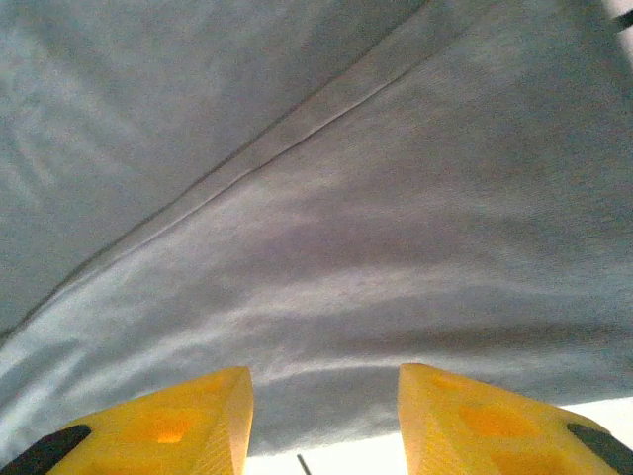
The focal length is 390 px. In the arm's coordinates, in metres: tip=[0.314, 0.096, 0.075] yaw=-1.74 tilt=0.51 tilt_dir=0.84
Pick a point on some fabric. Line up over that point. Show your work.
Fabric: at (427, 207)
Where the gripper would land: (393, 301)
Error right in the picture ≈ 0.011 m
Error up in the picture ≈ 0.035 m
Picture right, in the arm's axes = (cos(yaw), sin(yaw)) = (cos(-1.74), sin(-1.74)) = (-0.168, -0.986)
Picture up, in the arm's axes = (-sin(yaw), cos(yaw)) = (0.986, -0.168)
Move = error right × picture right + error up × picture up = 0.011 × (-0.168, -0.986) + 0.035 × (0.986, -0.168) = (0.033, -0.017) m
Goal = tip + move = (0.314, 0.096) + (0.033, -0.017) = (0.347, 0.079) m
Distance to move = √(0.033² + (-0.017)²) = 0.037 m
Already lined up (within 0.02 m)? 0.037 ≥ 0.02, so no
